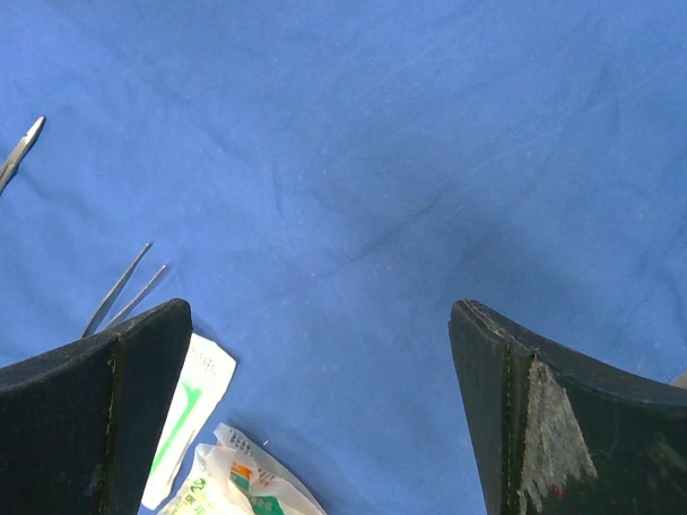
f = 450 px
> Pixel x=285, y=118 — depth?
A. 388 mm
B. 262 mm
B. 262 mm
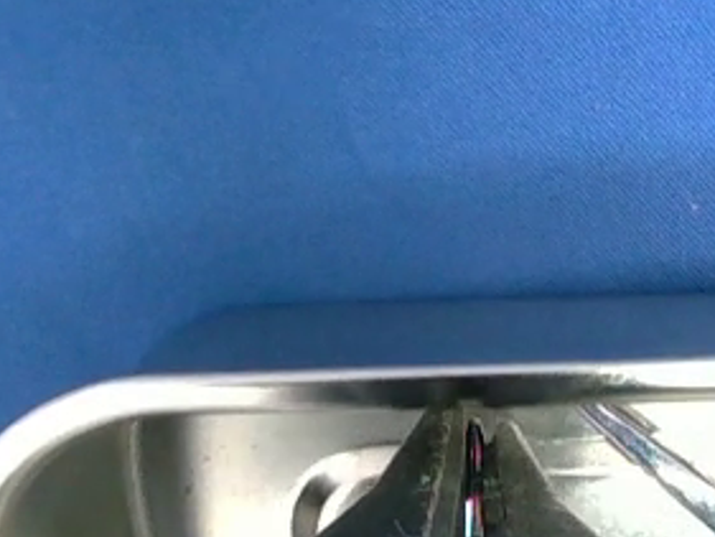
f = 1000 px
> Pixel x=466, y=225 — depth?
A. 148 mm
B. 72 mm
A. 148 mm
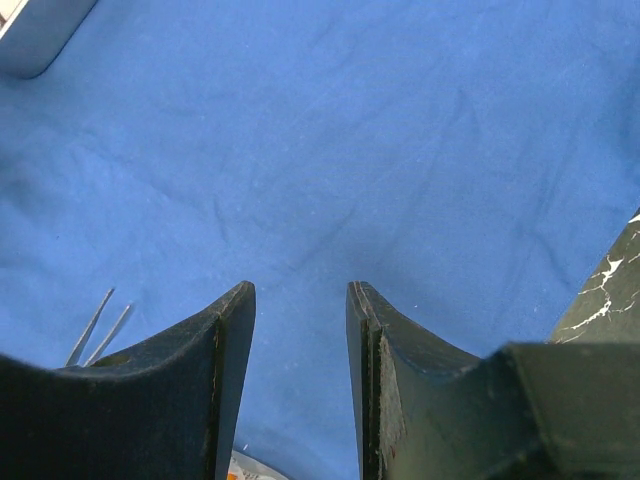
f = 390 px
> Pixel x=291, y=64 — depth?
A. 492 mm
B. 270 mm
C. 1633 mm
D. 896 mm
B. 270 mm
